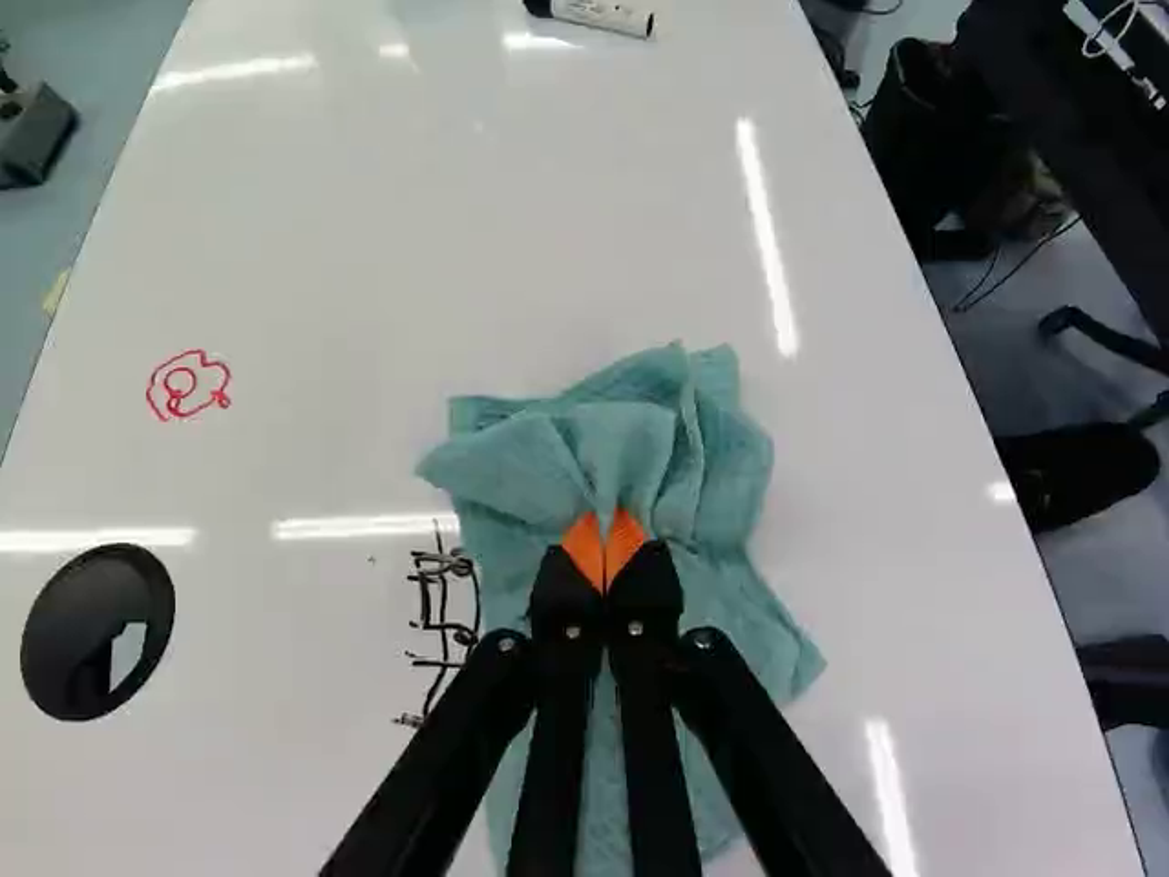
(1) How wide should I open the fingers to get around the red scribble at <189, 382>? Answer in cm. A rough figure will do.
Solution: 5 centimeters.
